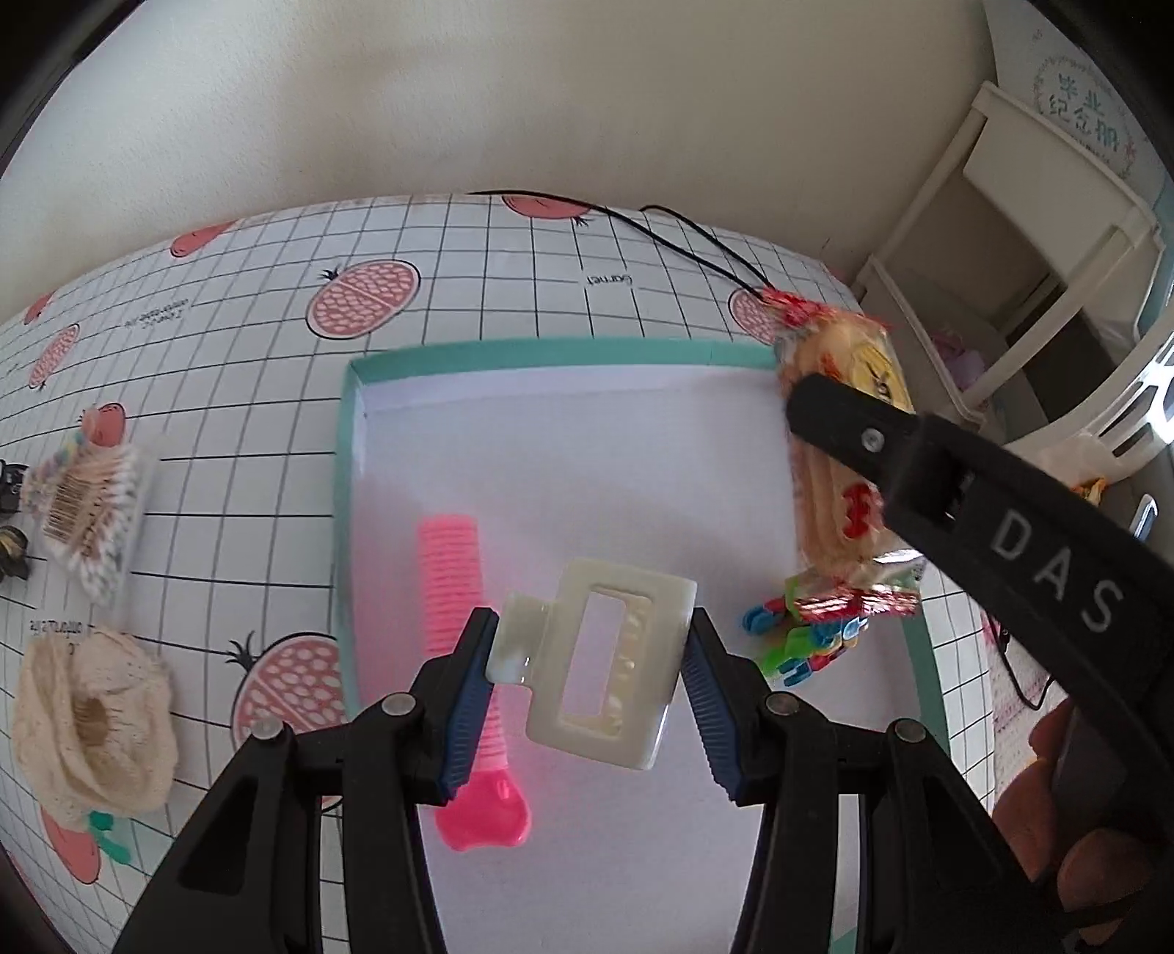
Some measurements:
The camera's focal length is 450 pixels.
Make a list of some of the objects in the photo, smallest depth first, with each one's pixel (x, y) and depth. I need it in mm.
1. packaged bread: [858, 566], 106 mm
2. pink comb: [490, 809], 111 mm
3. green plastic piece: [798, 644], 148 mm
4. white tray: [668, 456], 199 mm

